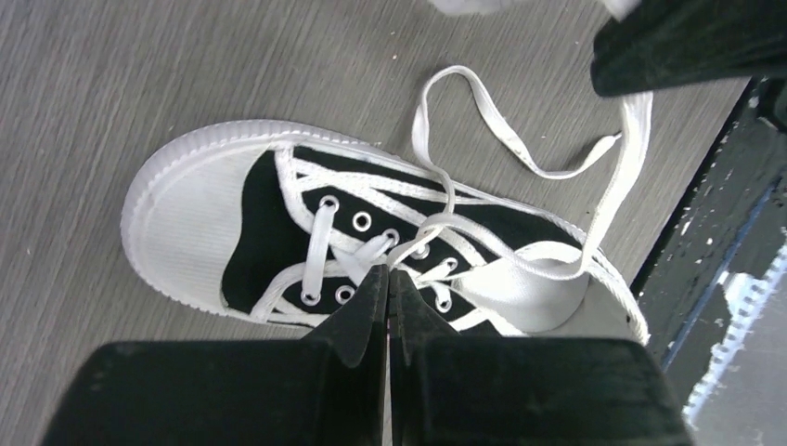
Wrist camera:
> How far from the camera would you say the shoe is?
17.2 cm
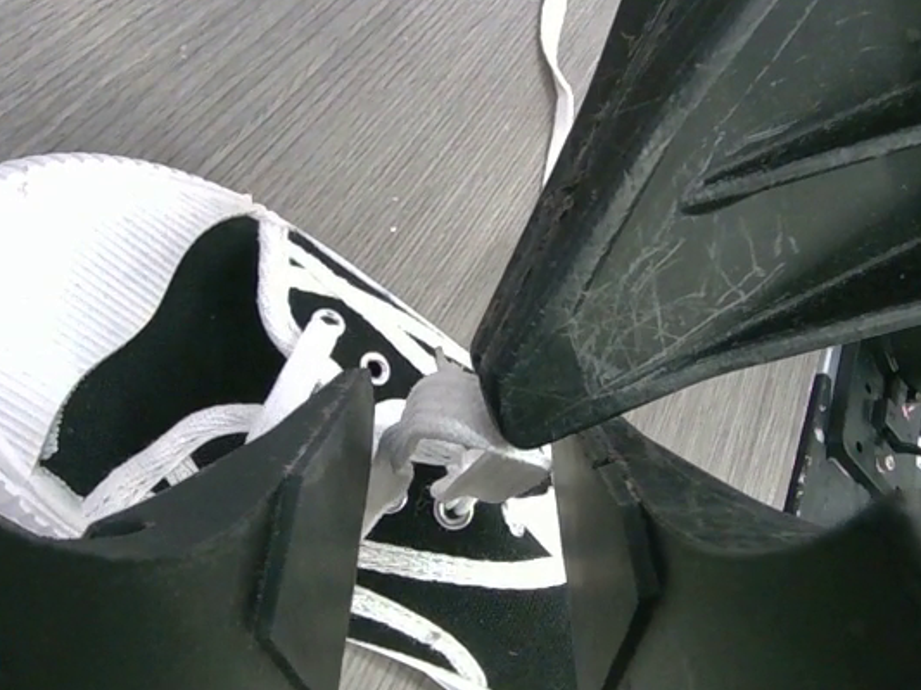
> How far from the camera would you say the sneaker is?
15.8 cm
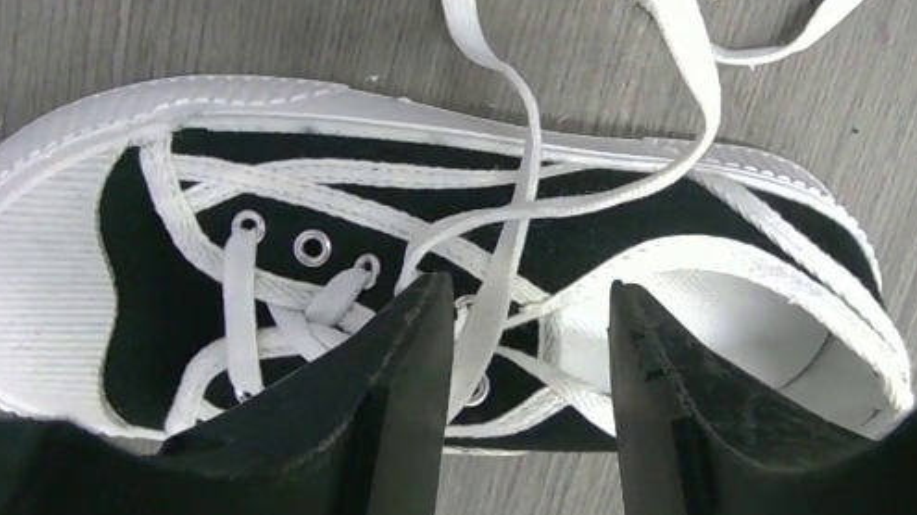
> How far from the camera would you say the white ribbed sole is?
19.0 cm
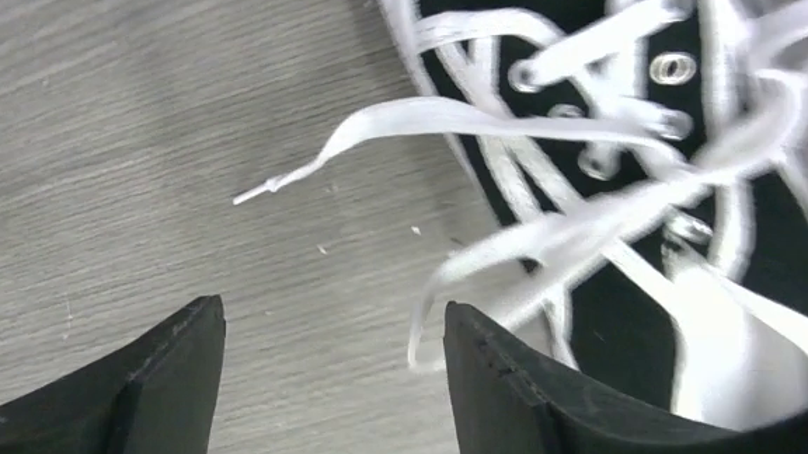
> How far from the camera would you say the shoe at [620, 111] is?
15.7 cm
